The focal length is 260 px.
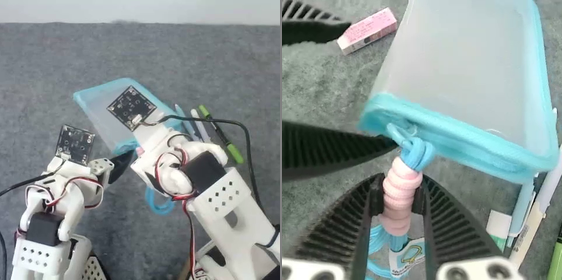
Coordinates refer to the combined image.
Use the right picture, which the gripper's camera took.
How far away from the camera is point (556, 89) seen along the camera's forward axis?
0.28 metres

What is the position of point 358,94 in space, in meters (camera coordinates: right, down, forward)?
(-0.062, -0.044, 0.257)

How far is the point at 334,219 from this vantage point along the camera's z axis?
0.318 feet

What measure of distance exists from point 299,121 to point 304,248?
193 mm

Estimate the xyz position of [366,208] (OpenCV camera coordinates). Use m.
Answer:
(-0.023, 0.028, 0.108)

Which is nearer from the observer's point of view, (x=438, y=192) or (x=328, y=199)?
(x=438, y=192)

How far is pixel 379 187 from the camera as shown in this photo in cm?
12.2

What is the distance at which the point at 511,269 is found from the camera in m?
0.07

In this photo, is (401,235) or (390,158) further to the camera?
(390,158)

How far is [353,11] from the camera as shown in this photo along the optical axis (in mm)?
268

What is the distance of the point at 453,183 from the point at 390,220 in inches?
5.21

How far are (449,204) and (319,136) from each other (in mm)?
66

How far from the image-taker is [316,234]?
87 millimetres

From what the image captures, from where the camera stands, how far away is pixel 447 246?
3.45 inches

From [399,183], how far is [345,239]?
1.57 inches

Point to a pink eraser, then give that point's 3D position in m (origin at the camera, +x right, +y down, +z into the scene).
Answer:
(368,28), at (-0.052, -0.107, 0.253)

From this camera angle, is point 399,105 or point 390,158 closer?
point 399,105

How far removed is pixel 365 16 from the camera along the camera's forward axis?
26.9 centimetres
